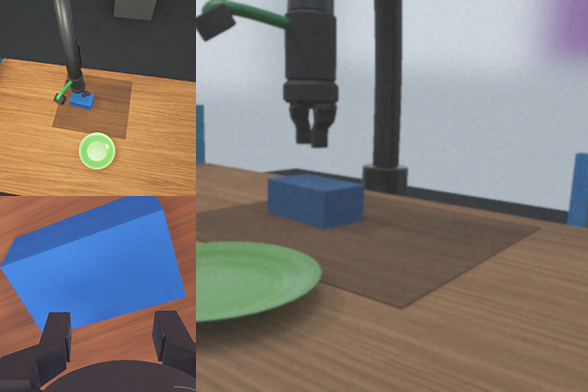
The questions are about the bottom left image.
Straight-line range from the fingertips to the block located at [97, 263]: 0.04 m.
